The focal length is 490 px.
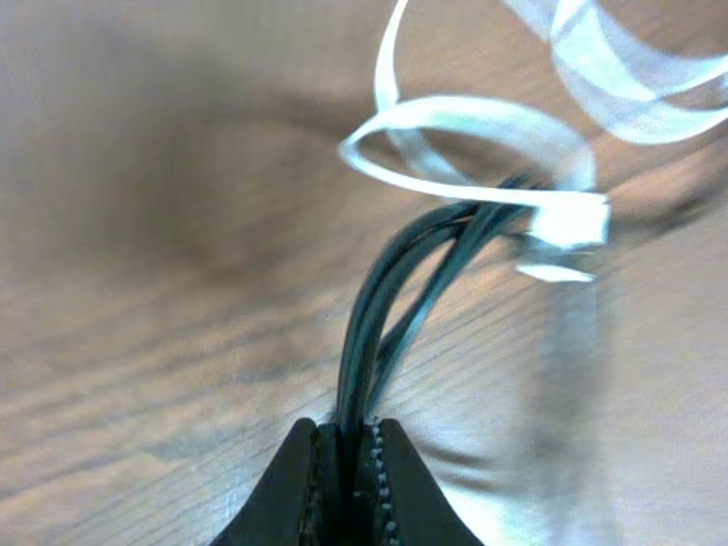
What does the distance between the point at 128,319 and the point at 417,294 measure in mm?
119

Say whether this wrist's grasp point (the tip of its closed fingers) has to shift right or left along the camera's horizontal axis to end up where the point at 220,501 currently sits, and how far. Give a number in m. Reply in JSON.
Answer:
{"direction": "left", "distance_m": 0.053}

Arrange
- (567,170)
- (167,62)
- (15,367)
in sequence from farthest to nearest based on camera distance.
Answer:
1. (567,170)
2. (167,62)
3. (15,367)

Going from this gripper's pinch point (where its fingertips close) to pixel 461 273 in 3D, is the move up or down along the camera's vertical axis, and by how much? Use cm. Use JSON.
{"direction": "up", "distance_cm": 3.4}

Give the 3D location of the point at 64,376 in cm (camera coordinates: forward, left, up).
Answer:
(18.7, 11.7, -4.1)

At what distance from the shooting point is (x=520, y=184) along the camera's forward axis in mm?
226

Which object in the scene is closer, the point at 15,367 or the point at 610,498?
the point at 15,367

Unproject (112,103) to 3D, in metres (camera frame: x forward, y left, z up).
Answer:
(0.202, 0.105, 0.071)

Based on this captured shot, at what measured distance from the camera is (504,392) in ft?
0.704

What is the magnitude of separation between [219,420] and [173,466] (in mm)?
24

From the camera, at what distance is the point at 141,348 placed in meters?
0.193

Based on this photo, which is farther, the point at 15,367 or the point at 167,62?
the point at 167,62

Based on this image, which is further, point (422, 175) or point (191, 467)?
point (422, 175)

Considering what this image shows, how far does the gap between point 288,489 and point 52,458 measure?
0.542 ft

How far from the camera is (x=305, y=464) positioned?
74 millimetres

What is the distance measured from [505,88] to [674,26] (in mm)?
98

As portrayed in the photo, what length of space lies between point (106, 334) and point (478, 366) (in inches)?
6.06

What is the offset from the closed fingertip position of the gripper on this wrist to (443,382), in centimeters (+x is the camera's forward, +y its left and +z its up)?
(11.6, -3.8, -1.3)

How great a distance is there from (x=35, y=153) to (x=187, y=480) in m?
0.145

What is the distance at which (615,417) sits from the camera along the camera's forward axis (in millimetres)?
221

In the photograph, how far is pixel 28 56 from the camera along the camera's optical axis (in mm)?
198

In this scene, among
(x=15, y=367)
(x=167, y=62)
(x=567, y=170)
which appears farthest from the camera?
(x=567, y=170)

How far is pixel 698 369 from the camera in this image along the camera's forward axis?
0.756ft

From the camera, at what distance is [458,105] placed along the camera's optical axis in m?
0.226

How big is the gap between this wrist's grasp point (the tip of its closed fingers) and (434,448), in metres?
0.123

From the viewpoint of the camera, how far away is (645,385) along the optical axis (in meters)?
0.225

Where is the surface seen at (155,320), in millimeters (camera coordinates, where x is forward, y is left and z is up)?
(195, 84, -19)
